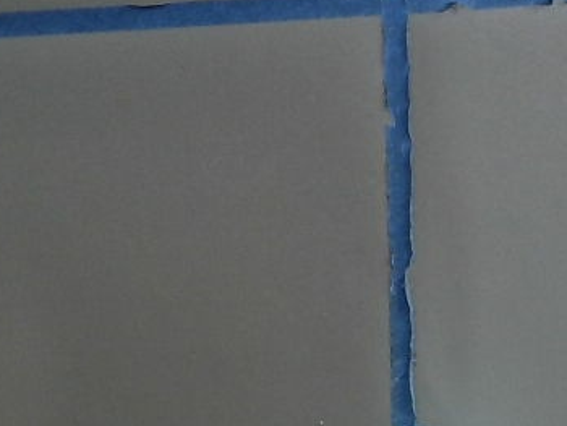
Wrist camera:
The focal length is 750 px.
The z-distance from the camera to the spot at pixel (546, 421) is 27 cm.
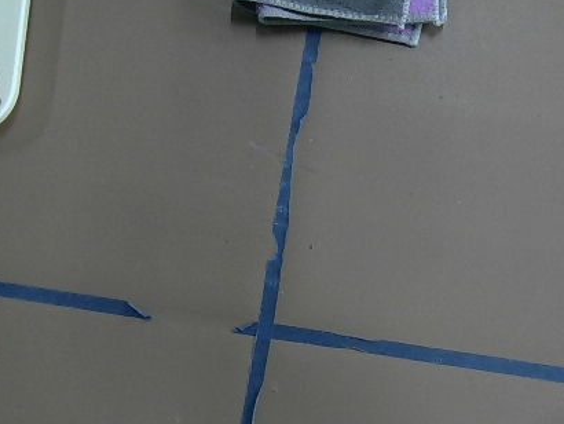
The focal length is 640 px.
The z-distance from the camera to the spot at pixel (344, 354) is 40 cm.
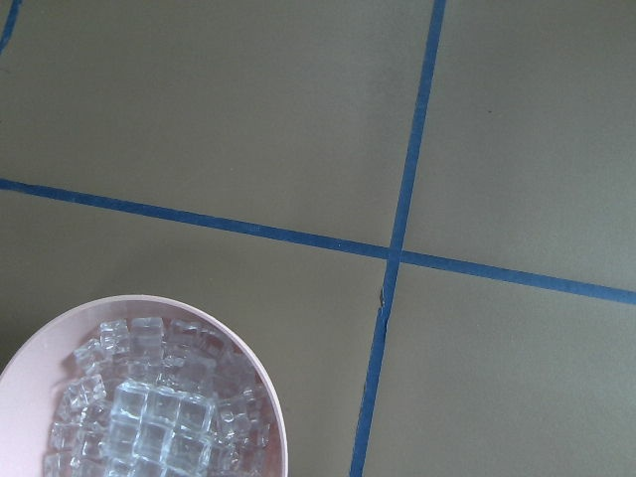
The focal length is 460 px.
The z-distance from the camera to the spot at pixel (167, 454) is 32 cm.
